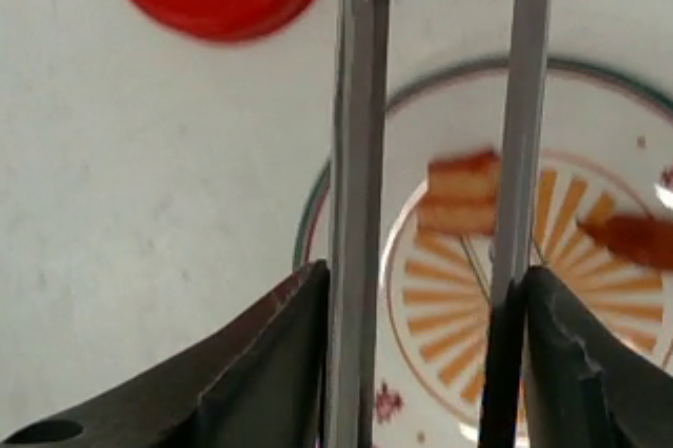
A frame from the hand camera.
Input: The plate near <621, 148>, left or right of the fingertips, and how much? A rough figure will do.
Output: Maybe 7 cm right.
Input: Distance the end effector must still advance to draw even with the plate near <621, 148>? A rough figure will do.
Output: The plate near <621, 148>: 14 cm.
Input: Does the end effector have to travel left to line up with the reddish-brown food near <659, 242>? Write 1 for yes and 0 for no.
Output: 0
Input: How far must I push the gripper forward so the fingertips line up with the reddish-brown food near <659, 242>? A rough figure will do.
Output: 11 cm forward.
